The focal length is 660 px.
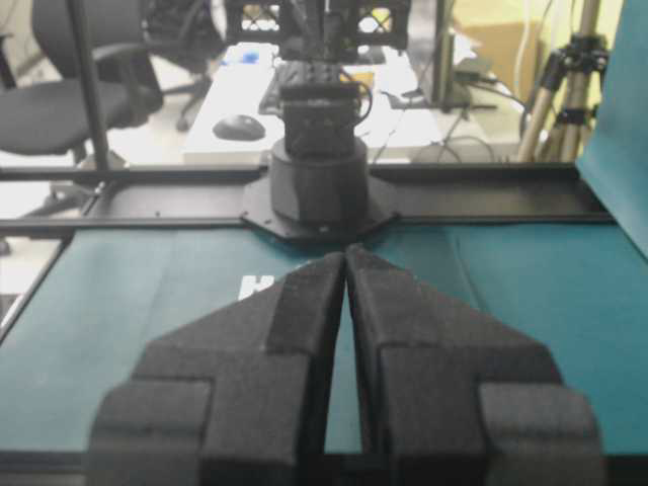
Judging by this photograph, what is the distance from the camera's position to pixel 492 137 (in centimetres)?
152.2

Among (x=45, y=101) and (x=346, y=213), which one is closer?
(x=346, y=213)

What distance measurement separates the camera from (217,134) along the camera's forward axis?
142.9cm

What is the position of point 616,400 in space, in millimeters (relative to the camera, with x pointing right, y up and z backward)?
(244, -122, -542)

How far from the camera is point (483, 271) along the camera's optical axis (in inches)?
28.06

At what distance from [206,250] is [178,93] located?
113.71 inches

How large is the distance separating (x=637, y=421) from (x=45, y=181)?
0.782 m

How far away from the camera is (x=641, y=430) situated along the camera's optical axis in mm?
513

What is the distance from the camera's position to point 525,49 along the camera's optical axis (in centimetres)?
260.2

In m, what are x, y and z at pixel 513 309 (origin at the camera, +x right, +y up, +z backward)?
(0.192, -0.056, -0.653)

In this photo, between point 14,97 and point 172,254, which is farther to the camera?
point 14,97

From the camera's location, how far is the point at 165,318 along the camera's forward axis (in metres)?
0.636

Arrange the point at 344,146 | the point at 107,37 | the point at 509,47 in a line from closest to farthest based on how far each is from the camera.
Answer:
1. the point at 344,146
2. the point at 107,37
3. the point at 509,47

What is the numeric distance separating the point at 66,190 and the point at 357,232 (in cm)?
43.4

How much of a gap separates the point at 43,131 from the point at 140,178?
1.231 metres

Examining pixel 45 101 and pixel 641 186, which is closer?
pixel 641 186

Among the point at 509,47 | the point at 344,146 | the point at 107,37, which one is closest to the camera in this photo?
the point at 344,146

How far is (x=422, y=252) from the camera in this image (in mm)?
746

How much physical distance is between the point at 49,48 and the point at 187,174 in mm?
1747

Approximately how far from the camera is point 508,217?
0.814 m

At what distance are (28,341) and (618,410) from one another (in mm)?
516

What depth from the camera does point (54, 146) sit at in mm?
1876

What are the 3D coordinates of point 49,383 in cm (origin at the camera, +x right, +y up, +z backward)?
(-22.9, -11.1, -55.6)
